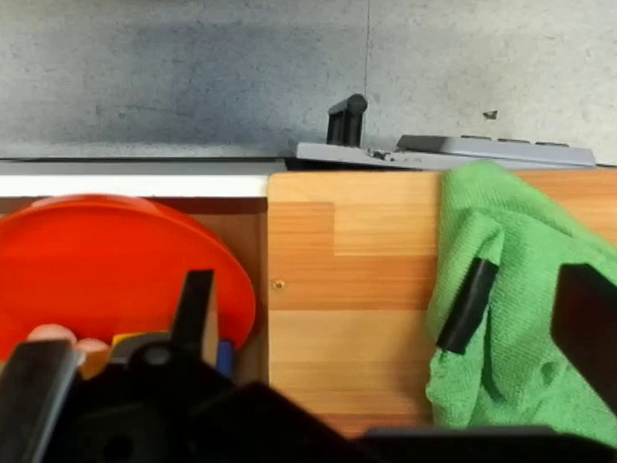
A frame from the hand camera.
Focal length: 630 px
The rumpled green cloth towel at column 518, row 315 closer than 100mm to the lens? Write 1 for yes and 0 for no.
0
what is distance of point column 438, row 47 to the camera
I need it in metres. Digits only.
0.907
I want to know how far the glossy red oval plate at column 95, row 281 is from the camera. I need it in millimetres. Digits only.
405
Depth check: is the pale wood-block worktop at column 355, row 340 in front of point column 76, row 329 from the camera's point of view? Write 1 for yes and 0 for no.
1
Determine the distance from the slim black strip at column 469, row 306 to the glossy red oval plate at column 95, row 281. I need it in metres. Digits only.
0.236
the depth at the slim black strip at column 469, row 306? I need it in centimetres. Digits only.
32.3
